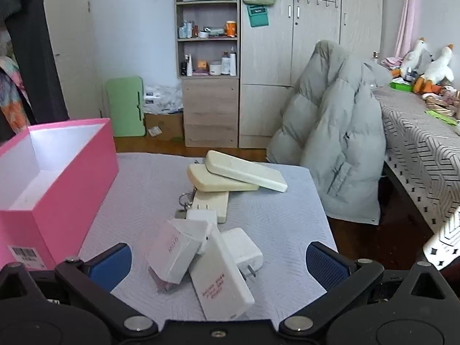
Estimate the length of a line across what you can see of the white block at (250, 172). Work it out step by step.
Physical span: about 14.1 cm
Edge pixels: (205, 159), (286, 183)
Span in pixels = sqrt((286 - 205)^2 + (183 - 159)^2) = 84 px
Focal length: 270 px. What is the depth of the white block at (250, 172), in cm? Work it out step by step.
Depth = focal length * physical span / span in pixels = 270 * 14.1 / 84 = 45.3 cm
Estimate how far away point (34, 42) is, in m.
0.796
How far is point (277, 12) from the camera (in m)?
1.629
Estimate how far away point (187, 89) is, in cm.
204.4
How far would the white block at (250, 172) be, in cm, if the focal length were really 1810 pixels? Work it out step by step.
Depth = focal length * physical span / span in pixels = 1810 * 14.1 / 84 = 303.8 cm
